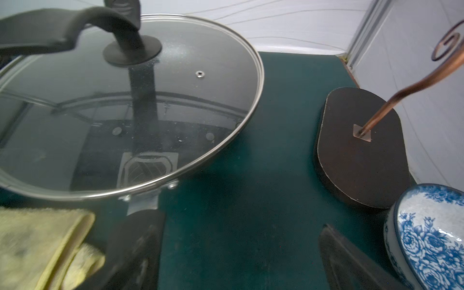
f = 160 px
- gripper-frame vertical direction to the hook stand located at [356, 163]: down
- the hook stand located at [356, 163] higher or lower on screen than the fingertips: higher
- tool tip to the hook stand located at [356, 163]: 20.9 cm
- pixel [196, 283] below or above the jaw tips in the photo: below
